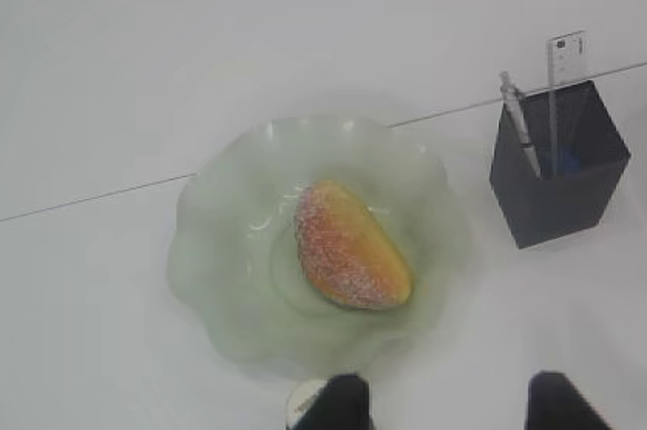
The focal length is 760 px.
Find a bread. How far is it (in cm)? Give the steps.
Pixel: (355, 265)
Edges: (301, 194), (386, 309)
Size in the image = sqrt((386 - 301)^2 + (309 - 194)^2) = 143 px
Real size: about 11.2 cm
Depth = focal length * real size / size in the image = 760 * 11.2 / 143 = 59.5 cm
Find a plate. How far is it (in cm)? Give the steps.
Pixel: (235, 268)
Edges: (176, 222), (461, 264)
Size in the image = sqrt((461 - 176)^2 + (264 - 222)^2) = 288 px
Real size: about 21.7 cm
Depth = focal length * real size / size in the image = 760 * 21.7 / 288 = 57.3 cm
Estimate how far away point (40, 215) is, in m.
0.637
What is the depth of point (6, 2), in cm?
74.4
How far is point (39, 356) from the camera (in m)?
0.581
